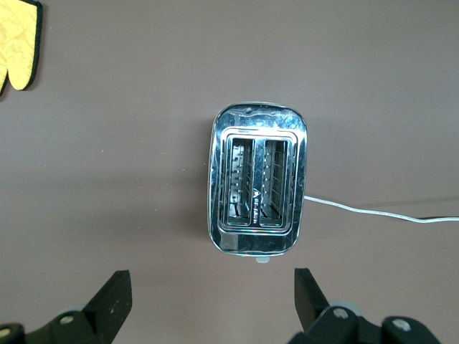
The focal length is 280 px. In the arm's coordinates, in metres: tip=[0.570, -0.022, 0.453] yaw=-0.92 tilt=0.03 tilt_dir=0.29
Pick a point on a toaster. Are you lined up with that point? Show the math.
Toaster: pixel (258, 188)
Where the gripper would land: (221, 194)
Gap right in the image ≈ 0.060 m
Gap up in the image ≈ 0.008 m
Image right, in the arm's axes = (cos(yaw), sin(yaw)) = (cos(-0.92), sin(-0.92)) = (0.606, -0.796)
Image up, in the arm's axes = (-sin(yaw), cos(yaw)) = (0.796, 0.606)
Move = gap right × image right + gap up × image up = 0.060 × (0.606, -0.796) + 0.008 × (0.796, 0.606) = (0.043, -0.043) m
Target = tip + move = (0.570, -0.022) + (0.043, -0.043) = (0.613, -0.065) m
Distance to move = √(0.043² + (-0.043)²) = 0.061 m
Lined up (within 0.02 m)? 0.061 ≥ 0.02, so no
